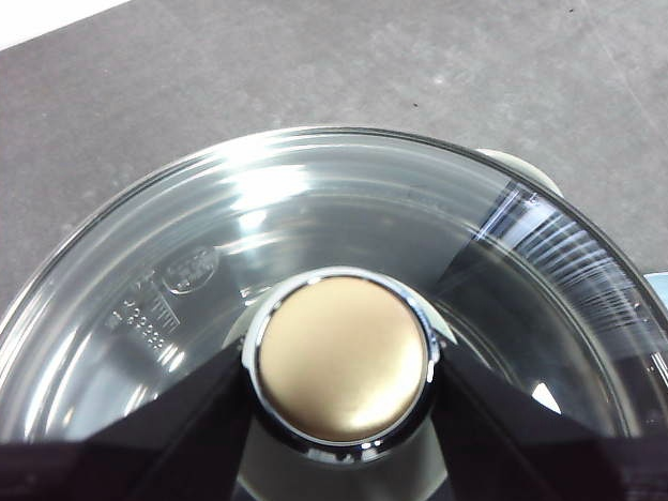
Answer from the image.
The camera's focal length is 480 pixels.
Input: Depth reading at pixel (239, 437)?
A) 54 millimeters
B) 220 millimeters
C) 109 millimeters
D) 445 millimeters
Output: C
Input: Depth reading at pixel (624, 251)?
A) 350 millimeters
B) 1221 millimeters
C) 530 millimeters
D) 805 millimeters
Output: A
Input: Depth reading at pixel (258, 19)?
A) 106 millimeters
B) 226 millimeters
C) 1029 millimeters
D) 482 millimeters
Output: D
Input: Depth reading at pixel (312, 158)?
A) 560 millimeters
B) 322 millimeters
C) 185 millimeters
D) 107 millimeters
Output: C
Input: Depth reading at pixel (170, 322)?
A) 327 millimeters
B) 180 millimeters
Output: B
